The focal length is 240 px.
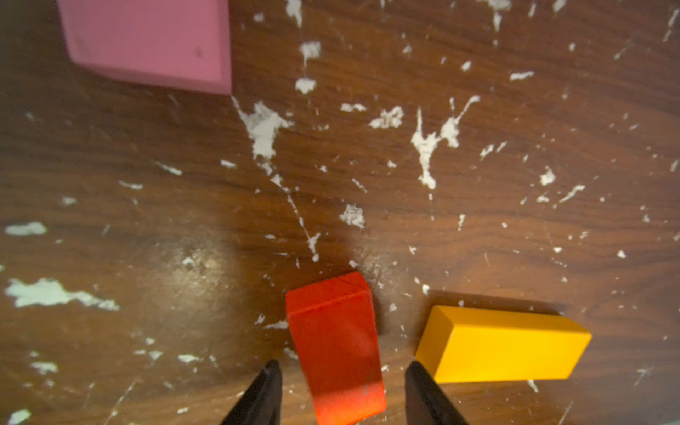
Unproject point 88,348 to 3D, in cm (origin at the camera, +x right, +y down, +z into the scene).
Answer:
(-8.5, 3.9, 8.1)

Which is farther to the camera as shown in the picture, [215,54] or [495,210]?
[495,210]

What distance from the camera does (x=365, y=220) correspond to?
90mm

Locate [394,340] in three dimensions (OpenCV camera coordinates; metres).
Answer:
(0.026, 0.051, 0.113)

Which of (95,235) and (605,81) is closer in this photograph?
(95,235)

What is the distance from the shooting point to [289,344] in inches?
3.92

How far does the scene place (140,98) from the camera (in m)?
0.063

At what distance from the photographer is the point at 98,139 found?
0.210ft

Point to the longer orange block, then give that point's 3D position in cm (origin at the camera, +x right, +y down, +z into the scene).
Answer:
[504, 346], at (7.6, 5.2, 11.1)

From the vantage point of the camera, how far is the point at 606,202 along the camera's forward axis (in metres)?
0.117

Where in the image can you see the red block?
(330, 323)

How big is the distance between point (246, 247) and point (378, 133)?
58 mm

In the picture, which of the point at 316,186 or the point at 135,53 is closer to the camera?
the point at 135,53

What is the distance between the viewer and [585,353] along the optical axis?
0.516ft

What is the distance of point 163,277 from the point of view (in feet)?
0.260

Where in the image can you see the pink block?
(147, 40)

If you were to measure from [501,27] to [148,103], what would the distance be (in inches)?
4.38

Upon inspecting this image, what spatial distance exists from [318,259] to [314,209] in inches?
0.71

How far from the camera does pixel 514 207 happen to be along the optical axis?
10.5 cm

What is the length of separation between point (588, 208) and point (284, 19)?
0.498ft
